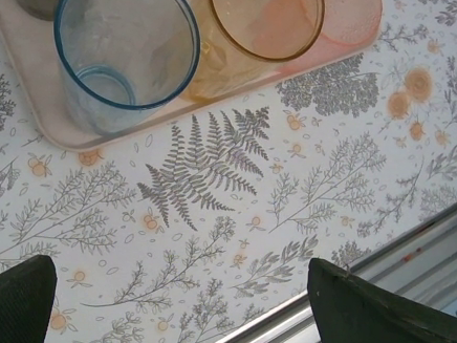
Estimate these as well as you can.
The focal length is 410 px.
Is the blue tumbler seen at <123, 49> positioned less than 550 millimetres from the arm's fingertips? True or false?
true
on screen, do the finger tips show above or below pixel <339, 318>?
above
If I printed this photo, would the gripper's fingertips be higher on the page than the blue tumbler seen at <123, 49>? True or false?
false
